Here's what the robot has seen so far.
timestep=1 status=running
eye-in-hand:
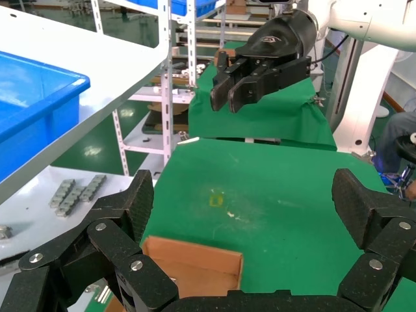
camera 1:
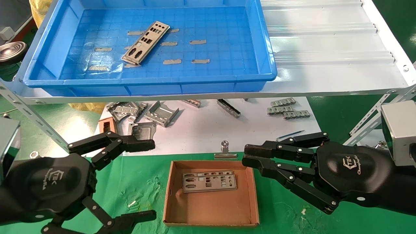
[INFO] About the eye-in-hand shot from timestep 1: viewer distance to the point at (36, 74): 39.8 cm
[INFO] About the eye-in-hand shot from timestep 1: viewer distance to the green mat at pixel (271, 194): 71.2 cm
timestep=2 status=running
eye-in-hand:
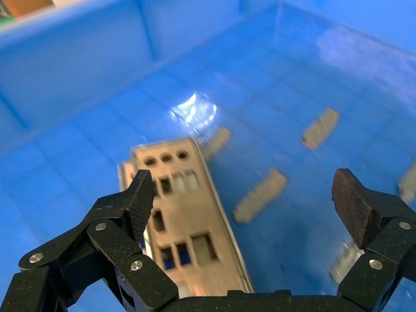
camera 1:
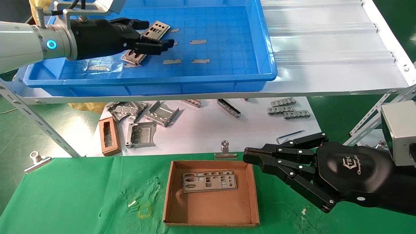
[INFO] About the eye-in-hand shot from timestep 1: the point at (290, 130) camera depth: 141.4 cm
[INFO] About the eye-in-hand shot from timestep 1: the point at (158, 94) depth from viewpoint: 156.1 cm
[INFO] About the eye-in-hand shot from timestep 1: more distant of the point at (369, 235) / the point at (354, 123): the point at (354, 123)
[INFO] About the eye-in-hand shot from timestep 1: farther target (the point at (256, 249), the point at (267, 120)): the point at (267, 120)
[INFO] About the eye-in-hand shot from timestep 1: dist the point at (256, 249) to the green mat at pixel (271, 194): 18.1 cm
